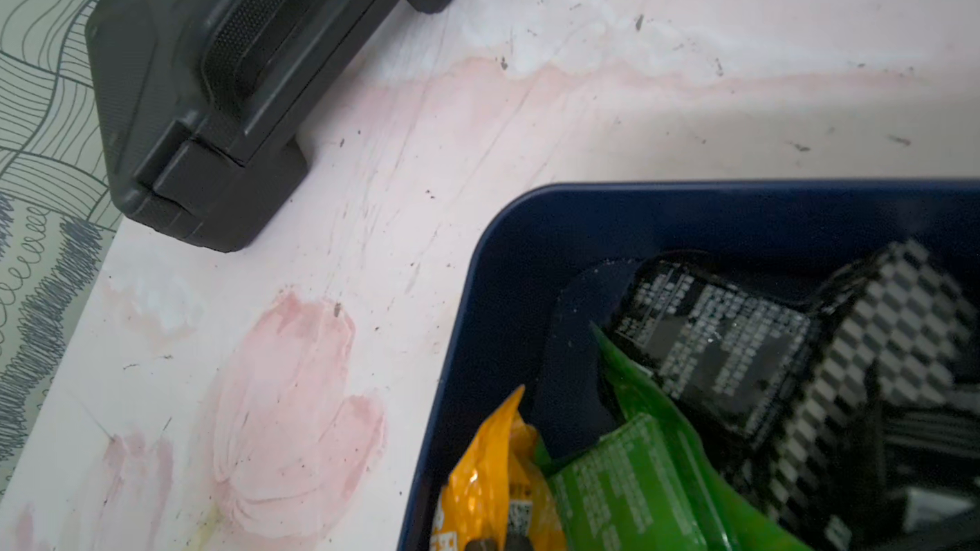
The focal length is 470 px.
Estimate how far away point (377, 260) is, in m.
0.212
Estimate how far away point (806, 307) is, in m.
0.105
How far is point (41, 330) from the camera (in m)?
0.371
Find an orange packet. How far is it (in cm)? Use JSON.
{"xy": [496, 498], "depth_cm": 8.9}
